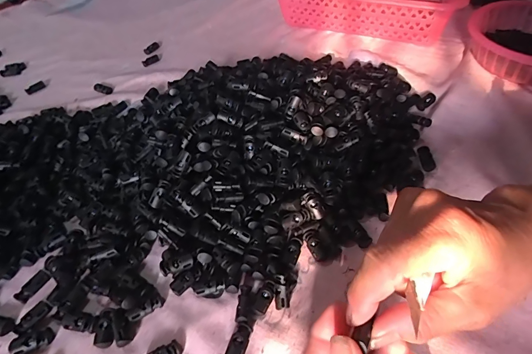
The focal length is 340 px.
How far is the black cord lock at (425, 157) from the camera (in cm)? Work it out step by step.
Endpoints: (421, 146), (431, 171)
Physical span ≈ 2.9 cm
Apparent span = √((431 - 421)² + (171 - 146)²) = 27 px
Distance = focal length × physical span / apparent span = 340 × 2.9 / 27 = 36.5 cm
